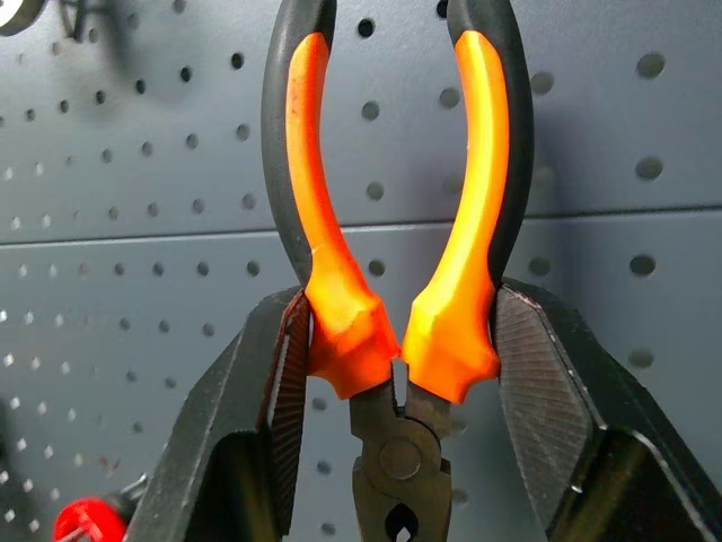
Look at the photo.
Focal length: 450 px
distance from camera to the point at (405, 68)?
a) 73mm
b) 38mm
c) 143mm
c
distance from camera to the point at (42, 368)?
a) 438mm
b) 235mm
b
distance from camera to the point at (98, 60)?
a) 283mm
b) 192mm
b
distance from camera to the point at (255, 250)?
a) 335mm
b) 1250mm
c) 648mm
d) 174mm
d
distance from camera to the point at (314, 183)?
a) 22mm
b) 87mm
c) 43mm
b
distance from camera to the point at (236, 190)?
a) 174mm
b) 39mm
c) 64mm
d) 105mm
a
From this vantage point, how far off is the point at (313, 49)?
a) 55mm
b) 85mm
b
dist the point at (42, 368) to the point at (405, 68)?
a) 62mm
b) 237mm
c) 152mm
d) 97mm
b
